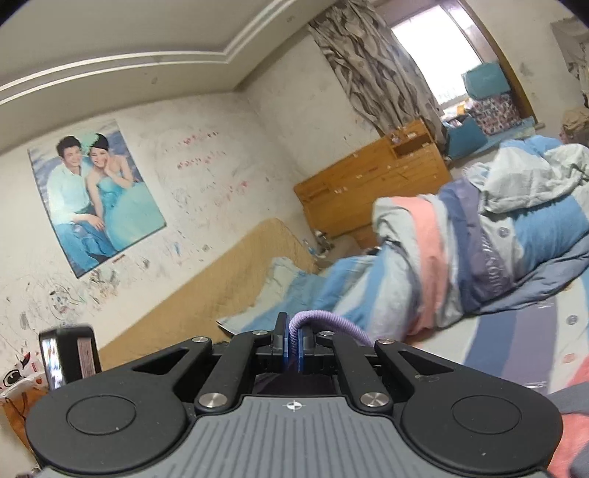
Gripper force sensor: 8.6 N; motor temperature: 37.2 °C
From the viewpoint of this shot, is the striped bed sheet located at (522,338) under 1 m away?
Yes.
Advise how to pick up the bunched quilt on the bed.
Grip a thick fold of the fabric and lift slowly so it doesn't snag or drag other bedding.
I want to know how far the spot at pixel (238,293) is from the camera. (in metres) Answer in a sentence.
From the viewpoint of this photo, the spot at pixel (238,293) is 1.71 m away.
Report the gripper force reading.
8.6 N
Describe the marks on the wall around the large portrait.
Scribbles and smudges
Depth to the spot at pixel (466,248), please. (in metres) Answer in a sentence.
In this image, the depth of the spot at pixel (466,248) is roughly 0.74 m.
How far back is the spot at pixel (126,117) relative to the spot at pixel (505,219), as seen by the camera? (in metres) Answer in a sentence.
Relative to the spot at pixel (505,219), the spot at pixel (126,117) is further back by 0.97 m.
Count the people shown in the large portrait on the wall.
Two
